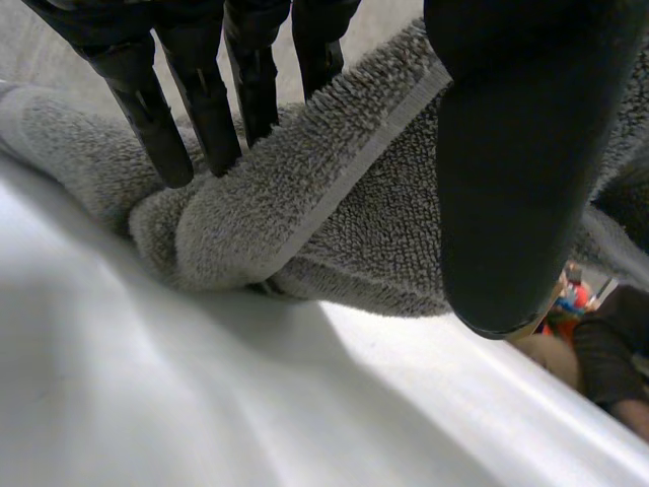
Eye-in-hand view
Along the optical axis, what's the offset from the spot at pixel (x=65, y=52) to the spot at pixel (x=280, y=53)? A rough figure will do. Tell me briefly.
16 cm farther.
Give me the difference in range between the spot at pixel (x=284, y=37) and the spot at pixel (x=80, y=63), the first being farther. A rough figure will do. Tell me briefly.
13 cm more distance.
Between the spot at pixel (x=80, y=63) and the spot at pixel (x=280, y=53), what's the distance? A rough figure will do. Tell me briefly.
~31 cm
the depth at the spot at pixel (x=35, y=73)? A rough figure will do. Tell me briefly.
Close to 52 cm.
How far is the spot at pixel (x=19, y=72) from where the picture was taken? A rough figure will do. Tell me briefly.
I'd estimate 51 cm.
